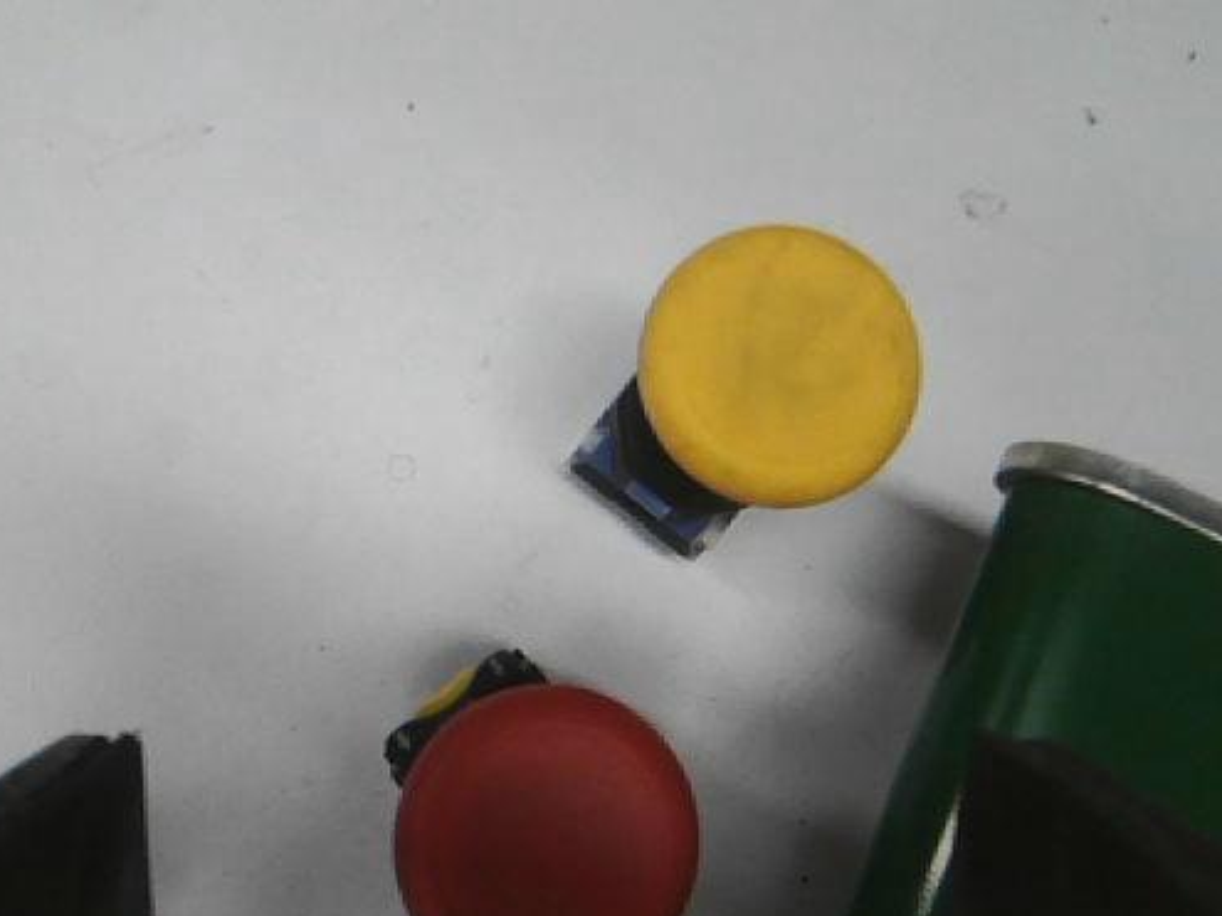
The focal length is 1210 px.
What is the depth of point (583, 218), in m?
0.24
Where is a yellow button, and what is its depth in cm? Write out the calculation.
Position in the image: (781, 346)
Edge pixels: (640, 365), (919, 365)
Span in the image = 919 − 640 = 279 px
Physical span ≈ 3.8 cm
Depth = focal length × physical span ÷ span in the image = 1210 × 3.8 ÷ 279 = 16.5 cm
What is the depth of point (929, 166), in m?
0.24
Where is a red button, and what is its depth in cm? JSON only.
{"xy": [549, 833], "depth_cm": 15.1}
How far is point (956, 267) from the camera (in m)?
0.24
